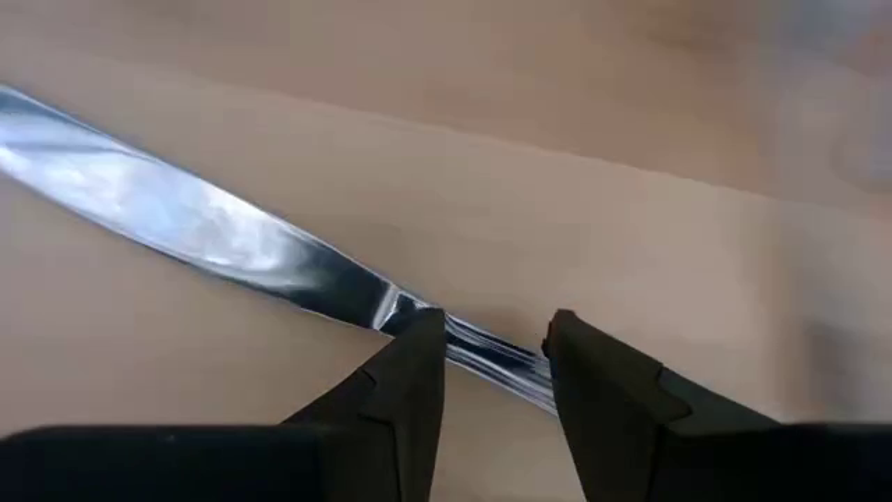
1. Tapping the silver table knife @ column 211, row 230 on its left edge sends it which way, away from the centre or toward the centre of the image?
Toward the centre.
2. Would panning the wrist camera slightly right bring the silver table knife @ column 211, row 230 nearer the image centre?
No.
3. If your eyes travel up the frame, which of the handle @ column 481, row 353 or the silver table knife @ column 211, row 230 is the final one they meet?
The silver table knife.
